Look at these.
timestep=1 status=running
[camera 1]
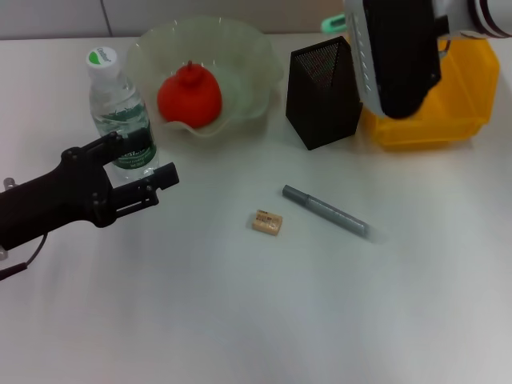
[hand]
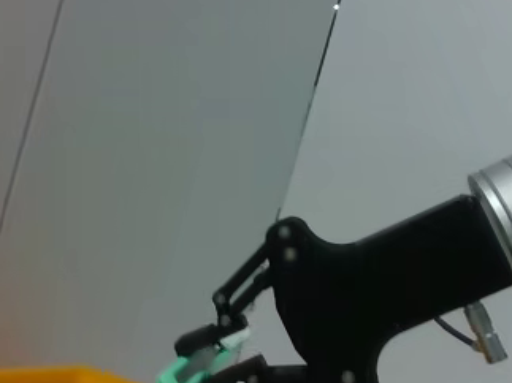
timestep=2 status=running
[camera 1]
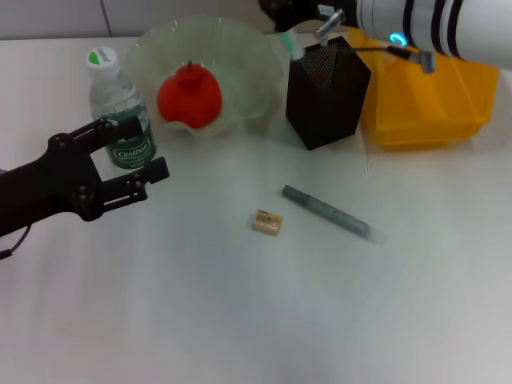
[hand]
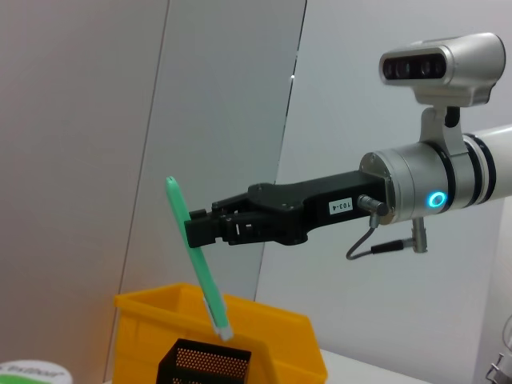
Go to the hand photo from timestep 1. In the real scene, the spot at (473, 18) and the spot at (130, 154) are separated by 389 millimeters, point to point.
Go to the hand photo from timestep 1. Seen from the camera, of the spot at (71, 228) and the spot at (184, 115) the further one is the spot at (184, 115).
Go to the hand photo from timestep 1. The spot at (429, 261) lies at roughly 401 millimeters from the camera.
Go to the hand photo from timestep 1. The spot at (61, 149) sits 626 millimeters from the camera.
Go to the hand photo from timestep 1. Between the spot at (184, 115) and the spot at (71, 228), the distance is 152 millimeters.
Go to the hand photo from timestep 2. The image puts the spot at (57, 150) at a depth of 481 millimeters.
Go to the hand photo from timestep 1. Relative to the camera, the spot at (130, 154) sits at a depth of 701 millimeters.
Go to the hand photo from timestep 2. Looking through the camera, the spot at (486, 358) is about 2329 millimeters away.
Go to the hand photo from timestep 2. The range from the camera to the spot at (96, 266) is 553 millimeters.
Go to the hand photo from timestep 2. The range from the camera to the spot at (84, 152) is 511 millimeters.
